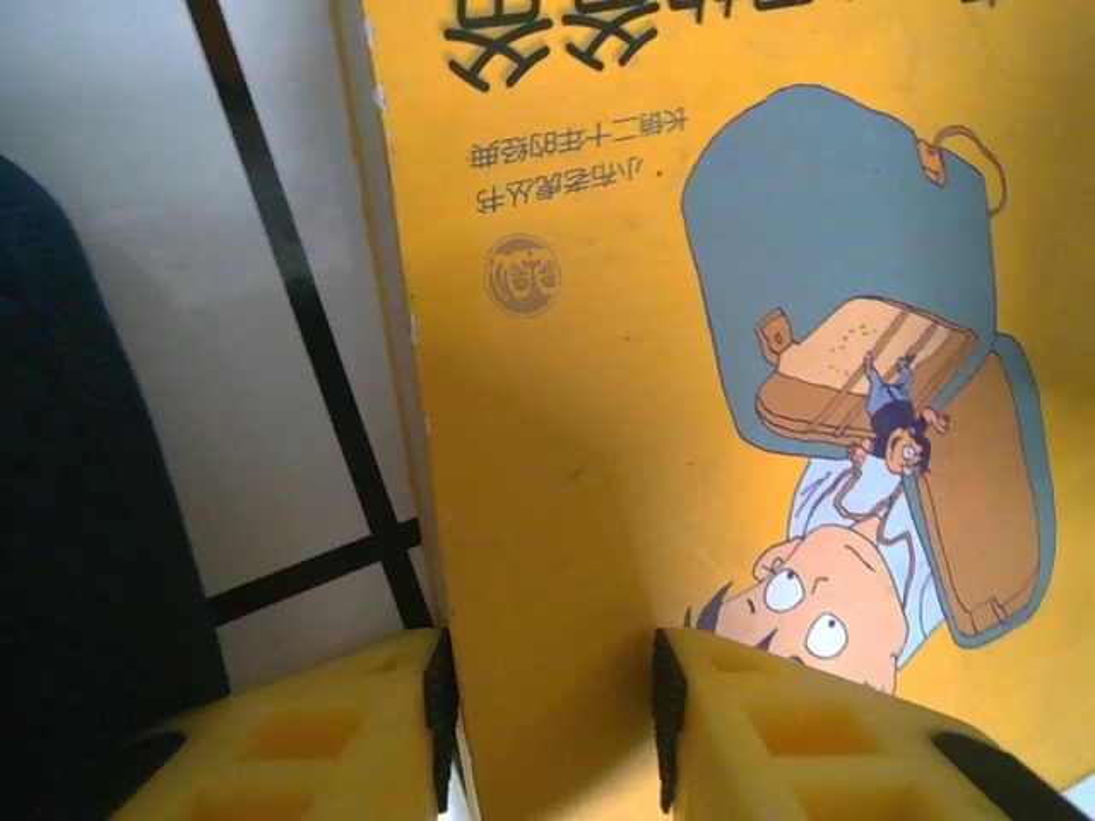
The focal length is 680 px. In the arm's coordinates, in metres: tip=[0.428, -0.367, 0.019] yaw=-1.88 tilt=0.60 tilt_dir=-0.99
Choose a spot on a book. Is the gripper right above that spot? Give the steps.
Book: at (736, 265)
Going straight down, the gripper lands at: (554, 660)
Offset right in the picture ~ 0.018 m
Offset up in the picture ~ 0.053 m
Picture right, in the arm's axes = (cos(yaw), sin(yaw)) = (cos(-1.88), sin(-1.88)) = (-0.304, -0.953)
Picture up, in the arm's axes = (-sin(yaw), cos(yaw)) = (0.953, -0.304)
Move = offset right * picture right + offset up * picture up = 0.018 * (-0.304, -0.953) + 0.053 * (0.953, -0.304) = (0.045, -0.033) m
Goal = tip + move = (0.428, -0.367) + (0.045, -0.033) = (0.473, -0.400) m
Distance to move = sqrt(0.045**2 + (-0.033)**2) = 0.056 m
Lined up (within 0.02 m)? 0.056 >= 0.02, so no
